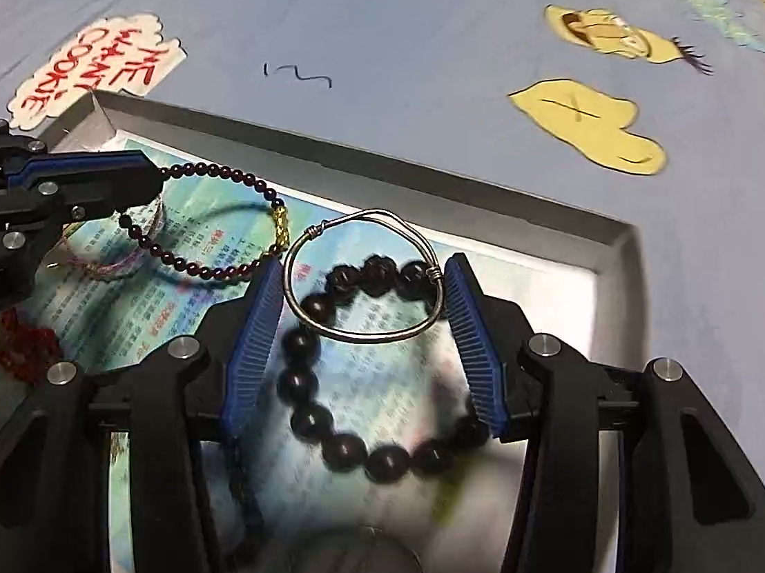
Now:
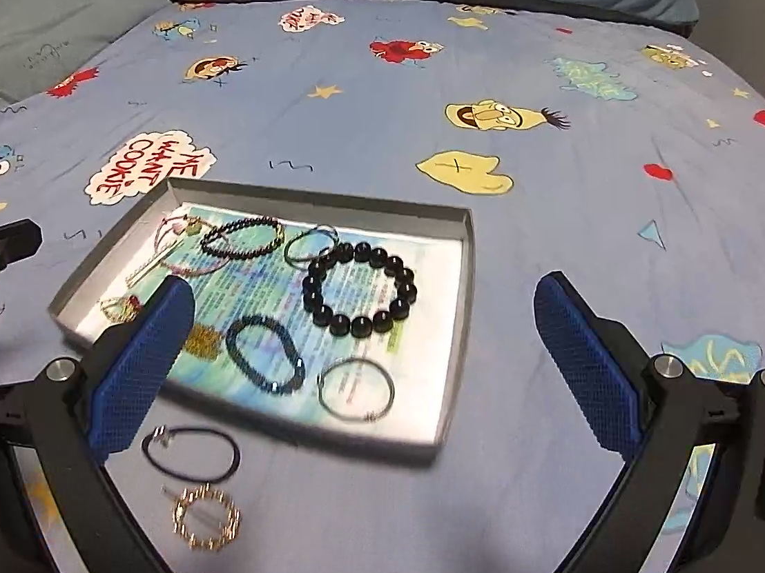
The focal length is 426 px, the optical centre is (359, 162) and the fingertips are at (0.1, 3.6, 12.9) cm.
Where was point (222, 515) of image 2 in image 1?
out of view
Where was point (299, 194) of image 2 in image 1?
[310, 146]
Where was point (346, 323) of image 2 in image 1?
[357, 454]
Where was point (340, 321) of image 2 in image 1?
[344, 447]
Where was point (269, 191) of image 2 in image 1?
[256, 132]
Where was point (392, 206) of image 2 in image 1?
[478, 192]
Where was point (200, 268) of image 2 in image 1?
[115, 263]
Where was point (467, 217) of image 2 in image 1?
[627, 239]
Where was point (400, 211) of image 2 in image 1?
[491, 204]
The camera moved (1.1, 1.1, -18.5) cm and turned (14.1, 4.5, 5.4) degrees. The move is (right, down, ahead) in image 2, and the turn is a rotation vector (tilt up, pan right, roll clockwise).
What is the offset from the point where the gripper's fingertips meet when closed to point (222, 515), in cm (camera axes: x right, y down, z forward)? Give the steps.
In image 1: out of view, so can't triangulate
Depth ≈ 16.1 cm
Right of the camera ≈ -7.4 cm
Down from the camera ≈ 19.1 cm
Offset = (right, down, depth) - fingertips = (-7.4, 19.1, 16.1) - (0.1, 3.6, 12.9) = (-7.5, 15.5, 3.2) cm
If I closed now, would that point be between the fingertips? no
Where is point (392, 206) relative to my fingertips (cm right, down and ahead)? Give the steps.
In image 1: (478, 192)
Lens distortion: small
With the camera's turn undone = (478, 192) rotated by (-14.1, -4.5, -5.4) degrees = (454, 289)
Disparity in y = 289 - 206 = 83 px
Pixels from centre = 289 - 162 = 127 px
Depth = (focal length × move down - pixels from centre × move ahead) / disparity = (426 × 1.1 - 127 × (-18.5)) / 83 = (468.6 - (-2349.5)) / 83 = 2818.1 / 83 = 34.0 cm
Right of the camera = (x - centre x) × depth / focal length = (392 - 359) × 34.0 / 426 = 2.6 cm
Down from the camera = (y - centre y) × depth / focal length = (206 - 162) × 34.0 / 426 = 3.5 cm
Offset = (right, down, depth) - fingertips = (2.6, 3.5, 34.0) - (0.1, 3.6, 12.9) = (2.5, -0.1, 21.1) cm
If I closed now, would that point be between the fingertips? no
